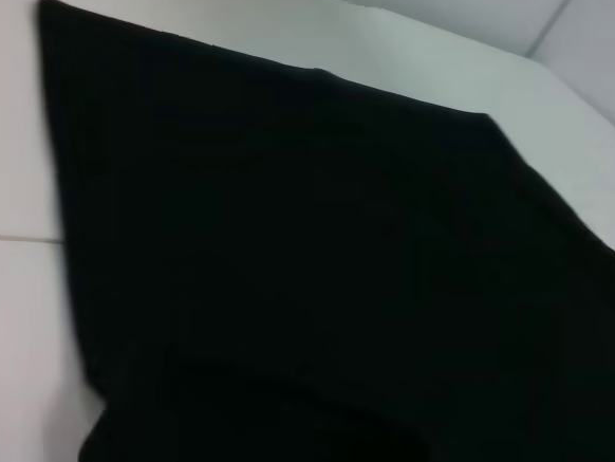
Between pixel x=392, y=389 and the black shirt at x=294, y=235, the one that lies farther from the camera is the black shirt at x=294, y=235.
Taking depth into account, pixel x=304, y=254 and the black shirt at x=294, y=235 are 17 mm apart.
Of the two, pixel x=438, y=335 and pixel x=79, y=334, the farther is pixel x=438, y=335.
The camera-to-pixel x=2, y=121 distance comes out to 386 mm.
